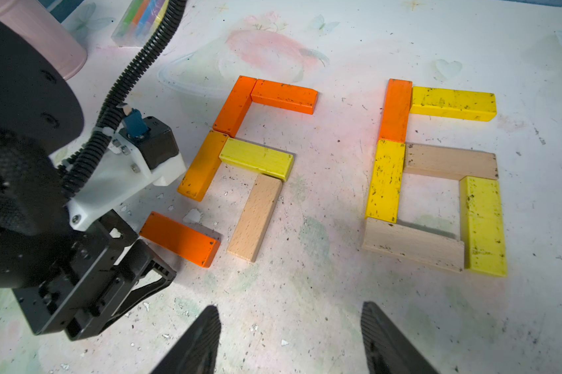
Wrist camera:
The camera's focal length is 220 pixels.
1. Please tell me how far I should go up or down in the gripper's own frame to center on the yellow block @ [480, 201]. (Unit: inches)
Down 1.0 in.
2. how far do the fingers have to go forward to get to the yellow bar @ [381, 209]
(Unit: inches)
About 5.3 in.
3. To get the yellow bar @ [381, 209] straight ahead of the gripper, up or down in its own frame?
Down.
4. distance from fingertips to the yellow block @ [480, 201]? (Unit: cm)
About 23.7 cm.
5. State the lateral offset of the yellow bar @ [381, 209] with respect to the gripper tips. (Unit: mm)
Right 99 mm.
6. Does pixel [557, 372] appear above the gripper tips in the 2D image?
No.
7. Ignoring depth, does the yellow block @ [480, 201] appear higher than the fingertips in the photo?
Yes.
